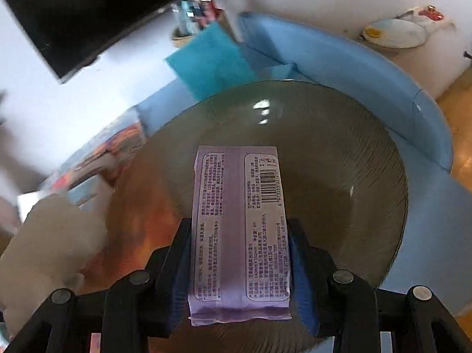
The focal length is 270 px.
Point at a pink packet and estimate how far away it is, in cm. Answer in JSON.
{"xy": [240, 260], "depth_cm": 10.2}
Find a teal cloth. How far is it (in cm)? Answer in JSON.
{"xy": [211, 64], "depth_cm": 36.6}
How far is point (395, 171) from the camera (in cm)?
17.2
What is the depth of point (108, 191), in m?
0.344
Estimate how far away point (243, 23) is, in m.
0.478
